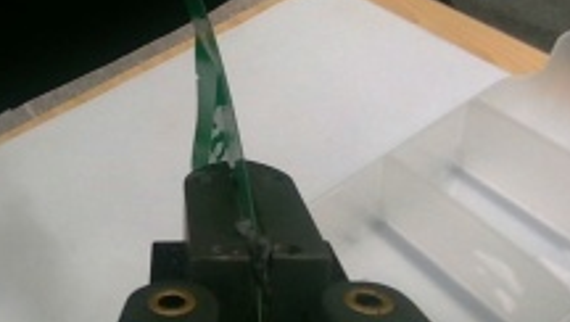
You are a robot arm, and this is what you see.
Prompt: How far back from the lens is the container seen at column 550, row 188 in inches? A rough figure will do. Digits only.
Response: 15

Prompt: How far back from the lens is the spot at pixel column 352, row 43 in inches? A rough figure will do. Digits only.
Response: 22

Prompt: How far back from the lens is the spot at pixel column 341, row 220 in inches? A rough figure will do. Digits only.
Response: 15

Prompt: How far back from the lens is the spot at pixel column 537, row 249 in inches? A rough figure will do. Digits only.
Response: 15

Prompt: How far back from the lens is the spot at pixel column 407, row 22 in inches? A rough figure will do. Digits only.
Response: 23

